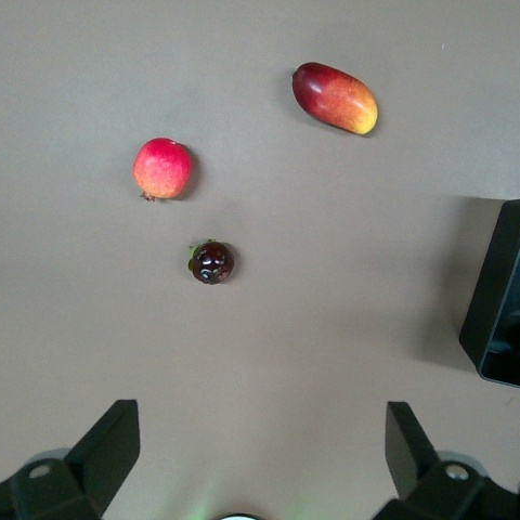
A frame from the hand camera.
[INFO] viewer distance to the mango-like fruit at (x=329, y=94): 52.0 centimeters
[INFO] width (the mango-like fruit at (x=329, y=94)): 6.3 centimeters
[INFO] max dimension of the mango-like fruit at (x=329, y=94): 11.9 centimeters
